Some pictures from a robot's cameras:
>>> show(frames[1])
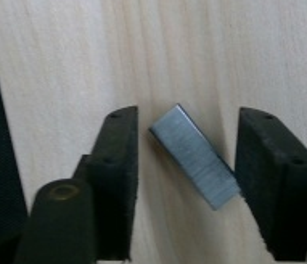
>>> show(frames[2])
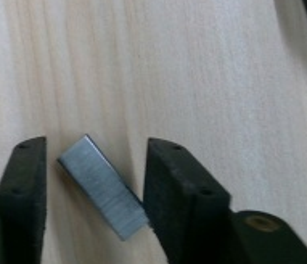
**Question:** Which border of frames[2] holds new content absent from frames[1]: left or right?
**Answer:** right

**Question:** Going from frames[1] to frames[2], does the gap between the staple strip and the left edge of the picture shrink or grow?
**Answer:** shrink

